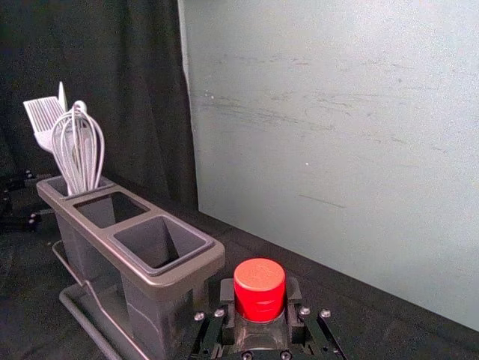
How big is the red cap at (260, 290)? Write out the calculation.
Actual size ≈ 2.9 cm
Endpoints: (260, 258), (260, 322)
Size in pixels = 322 - 258 = 64 px
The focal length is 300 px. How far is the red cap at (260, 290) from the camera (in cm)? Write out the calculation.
Depth = focal length · actual size / size in pixels = 300 · 2.9 / 64 = 13.6 cm
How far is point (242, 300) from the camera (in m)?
0.133
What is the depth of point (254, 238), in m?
0.519
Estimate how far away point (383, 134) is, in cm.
61.8
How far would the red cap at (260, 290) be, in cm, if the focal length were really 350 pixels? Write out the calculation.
Depth = focal length · actual size / size in pixels = 350 · 2.9 / 64 = 15.9 cm
